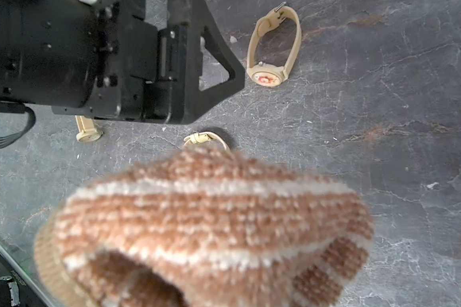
Can the hand, opened 9.4 centimetres, get around the round watch located at (x=266, y=74)? (Y/N) Y
